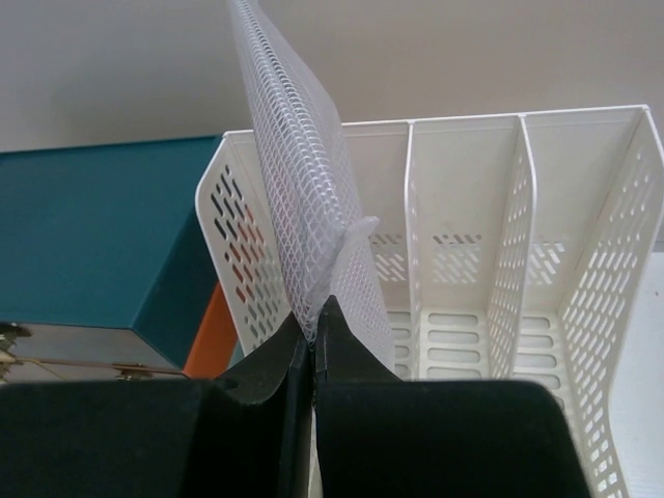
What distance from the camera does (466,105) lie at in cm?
42.3

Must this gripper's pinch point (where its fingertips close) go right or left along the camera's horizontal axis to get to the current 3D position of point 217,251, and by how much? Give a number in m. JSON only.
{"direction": "left", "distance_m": 0.092}

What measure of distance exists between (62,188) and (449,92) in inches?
16.25

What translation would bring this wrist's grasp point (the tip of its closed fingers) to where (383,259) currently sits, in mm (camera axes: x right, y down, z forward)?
(59, -11, 304)

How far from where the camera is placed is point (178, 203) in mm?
370

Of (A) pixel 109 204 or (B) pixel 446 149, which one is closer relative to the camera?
(B) pixel 446 149

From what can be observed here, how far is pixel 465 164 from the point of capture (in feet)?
1.102

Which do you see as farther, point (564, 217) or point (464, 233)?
point (464, 233)

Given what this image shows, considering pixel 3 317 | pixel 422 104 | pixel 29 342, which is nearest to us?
pixel 3 317

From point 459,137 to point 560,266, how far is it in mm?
191

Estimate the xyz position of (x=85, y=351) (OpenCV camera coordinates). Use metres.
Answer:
(-0.213, 0.085, 0.348)

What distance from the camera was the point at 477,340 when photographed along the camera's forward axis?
0.474m

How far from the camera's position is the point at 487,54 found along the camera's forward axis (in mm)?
380

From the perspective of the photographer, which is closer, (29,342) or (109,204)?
(29,342)

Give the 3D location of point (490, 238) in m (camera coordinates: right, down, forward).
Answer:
(0.152, -0.014, 0.399)

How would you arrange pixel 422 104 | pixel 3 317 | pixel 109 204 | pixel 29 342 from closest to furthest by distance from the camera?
pixel 3 317 → pixel 29 342 → pixel 109 204 → pixel 422 104

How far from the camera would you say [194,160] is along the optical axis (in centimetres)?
40.9

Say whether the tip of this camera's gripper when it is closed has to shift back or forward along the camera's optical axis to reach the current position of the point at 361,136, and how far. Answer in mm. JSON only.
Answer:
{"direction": "forward", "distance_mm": 182}

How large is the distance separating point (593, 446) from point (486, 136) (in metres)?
0.291

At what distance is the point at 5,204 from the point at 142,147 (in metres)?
0.151

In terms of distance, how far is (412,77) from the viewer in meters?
0.409

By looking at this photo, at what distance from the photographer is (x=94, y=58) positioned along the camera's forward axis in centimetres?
44.5

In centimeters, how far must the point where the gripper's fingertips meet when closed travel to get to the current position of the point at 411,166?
19.6

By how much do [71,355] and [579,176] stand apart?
0.458m

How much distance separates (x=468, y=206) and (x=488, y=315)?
0.161 metres

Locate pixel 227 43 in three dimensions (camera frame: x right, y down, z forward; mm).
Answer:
(-107, -210, 410)

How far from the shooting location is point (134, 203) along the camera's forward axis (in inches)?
15.10
